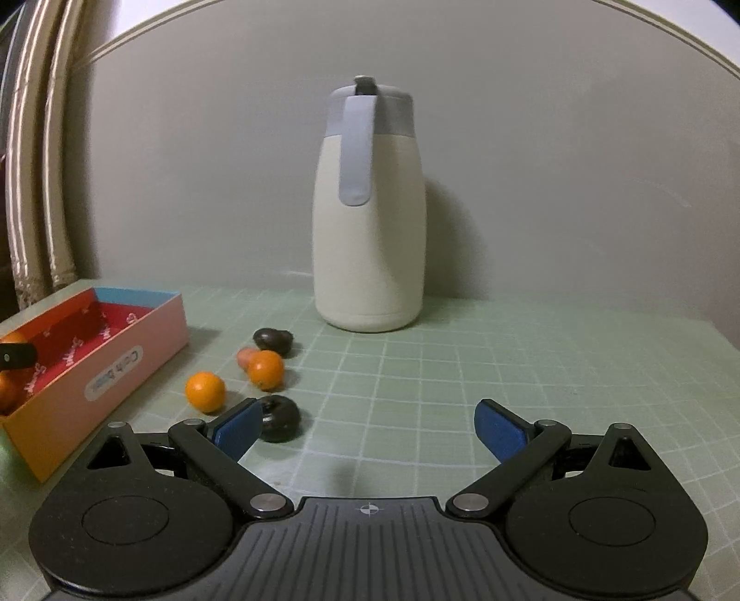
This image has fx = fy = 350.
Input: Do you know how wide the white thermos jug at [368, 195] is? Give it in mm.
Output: 119 mm
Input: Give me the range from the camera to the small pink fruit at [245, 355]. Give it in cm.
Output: 29.3 cm
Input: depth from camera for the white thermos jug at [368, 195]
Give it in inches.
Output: 10.9 in
